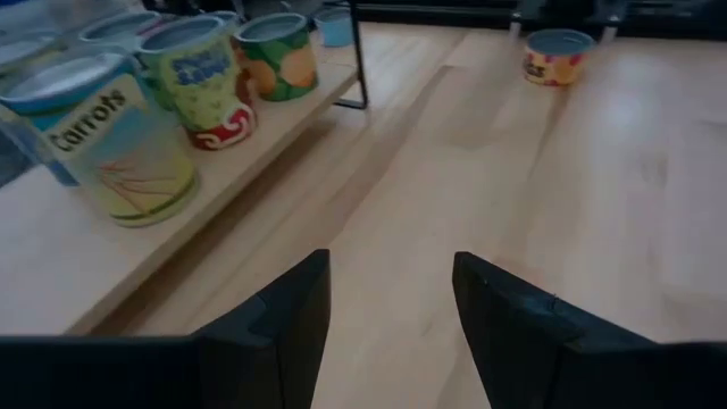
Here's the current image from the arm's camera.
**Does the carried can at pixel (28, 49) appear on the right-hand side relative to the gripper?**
No.

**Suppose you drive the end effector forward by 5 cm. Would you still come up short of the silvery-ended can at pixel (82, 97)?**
Yes.

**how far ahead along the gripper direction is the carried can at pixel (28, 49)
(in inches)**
About 6.7 in.

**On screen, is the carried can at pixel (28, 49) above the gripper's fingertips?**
Yes.

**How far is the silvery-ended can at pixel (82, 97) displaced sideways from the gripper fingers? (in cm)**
15.9 cm left.

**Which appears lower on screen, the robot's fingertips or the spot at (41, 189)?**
The robot's fingertips.

